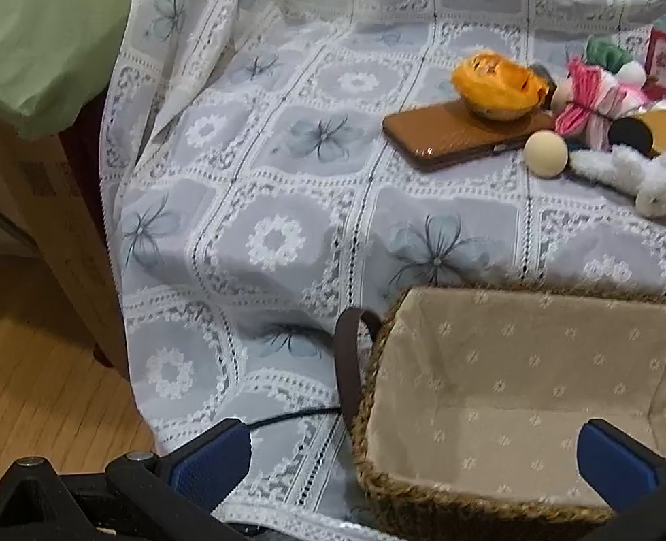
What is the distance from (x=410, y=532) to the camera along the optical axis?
229mm

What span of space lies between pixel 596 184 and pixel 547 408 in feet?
0.62

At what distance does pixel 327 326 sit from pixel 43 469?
0.30 meters

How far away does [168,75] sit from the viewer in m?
0.52

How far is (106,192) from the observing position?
1.613 feet

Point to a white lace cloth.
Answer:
[250, 243]

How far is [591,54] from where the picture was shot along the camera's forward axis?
1.500ft

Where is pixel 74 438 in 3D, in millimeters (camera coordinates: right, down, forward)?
(-546, 327, 909)

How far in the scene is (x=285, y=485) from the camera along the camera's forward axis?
0.962ft

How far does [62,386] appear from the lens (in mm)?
1004

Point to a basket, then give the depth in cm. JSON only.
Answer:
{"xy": [413, 505], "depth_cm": 20.4}

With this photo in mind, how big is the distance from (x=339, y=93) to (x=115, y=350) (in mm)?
670

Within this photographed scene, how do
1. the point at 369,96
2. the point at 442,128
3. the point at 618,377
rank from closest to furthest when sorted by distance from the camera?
1. the point at 618,377
2. the point at 442,128
3. the point at 369,96

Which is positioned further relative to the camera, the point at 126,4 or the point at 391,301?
the point at 126,4

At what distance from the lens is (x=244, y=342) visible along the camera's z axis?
1.441 feet

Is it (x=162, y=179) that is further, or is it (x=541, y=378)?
(x=162, y=179)

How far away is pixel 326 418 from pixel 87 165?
39.7 cm

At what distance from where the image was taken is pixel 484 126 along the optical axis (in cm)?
41.8

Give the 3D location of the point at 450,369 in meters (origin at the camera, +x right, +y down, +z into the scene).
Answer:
(0.087, 0.074, 0.369)
